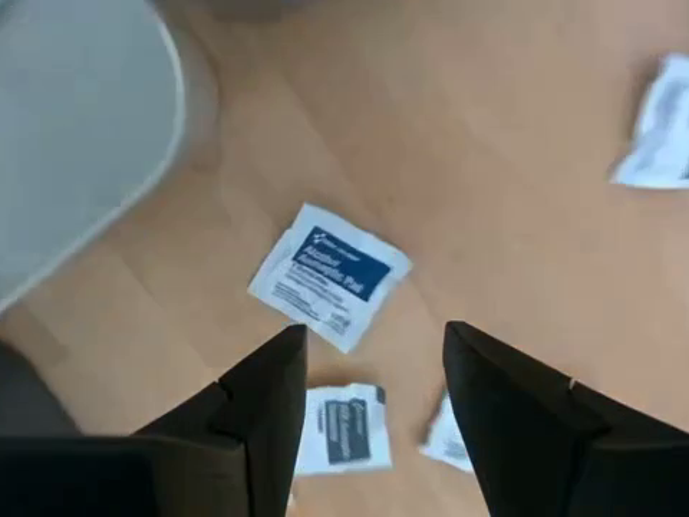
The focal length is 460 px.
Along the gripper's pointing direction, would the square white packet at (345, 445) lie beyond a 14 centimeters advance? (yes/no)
no

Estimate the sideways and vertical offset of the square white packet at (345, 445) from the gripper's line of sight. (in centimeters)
left by 0.3 centimeters and down by 9.9 centimeters

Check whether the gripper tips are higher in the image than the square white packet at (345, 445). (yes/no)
yes

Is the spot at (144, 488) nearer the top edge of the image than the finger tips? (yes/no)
no

